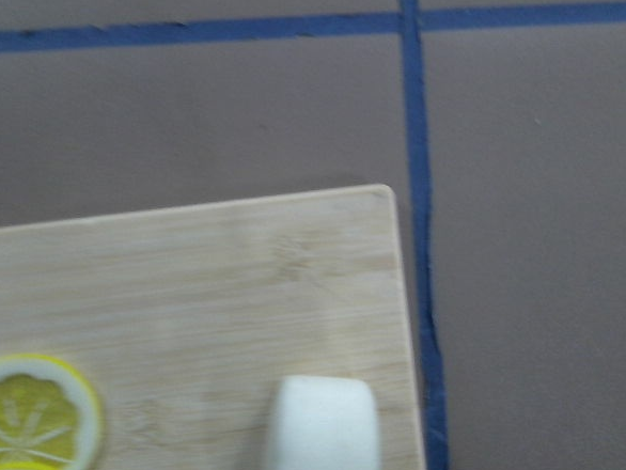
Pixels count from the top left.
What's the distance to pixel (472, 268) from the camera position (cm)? 21.5
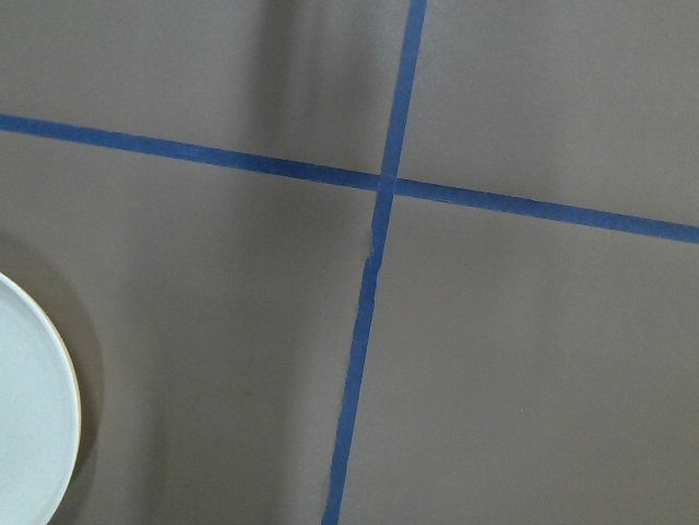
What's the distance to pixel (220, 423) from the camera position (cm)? 31.2
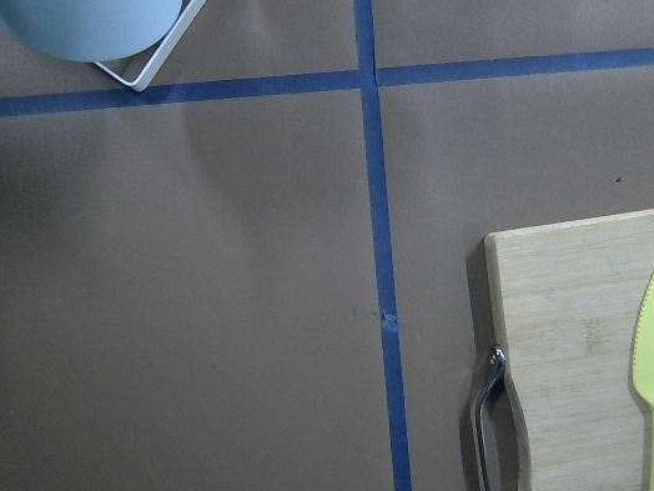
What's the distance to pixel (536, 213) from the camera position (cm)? 31.8
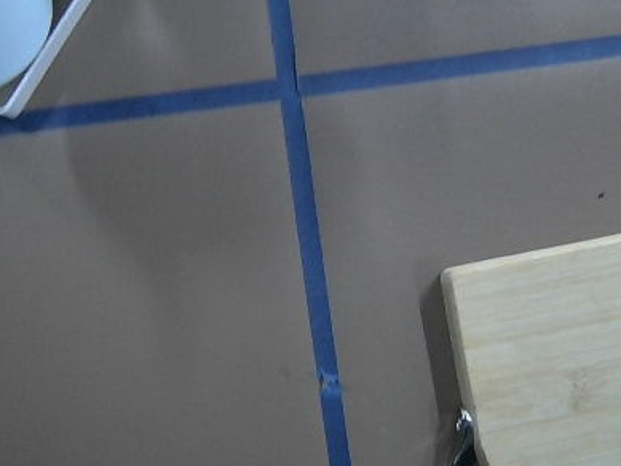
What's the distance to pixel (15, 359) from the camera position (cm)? 31.8
